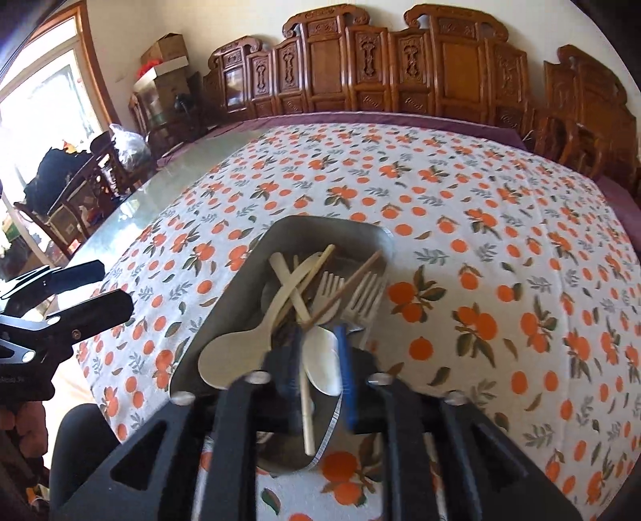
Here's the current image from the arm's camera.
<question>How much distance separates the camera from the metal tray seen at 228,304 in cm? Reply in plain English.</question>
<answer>The distance from the camera to the metal tray seen at 228,304 is 19.9 cm.</answer>
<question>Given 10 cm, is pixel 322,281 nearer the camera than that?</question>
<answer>Nope</answer>
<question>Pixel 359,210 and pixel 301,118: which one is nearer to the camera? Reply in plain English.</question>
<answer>In this photo, of pixel 359,210 and pixel 301,118, the one closer to the camera is pixel 359,210.</answer>
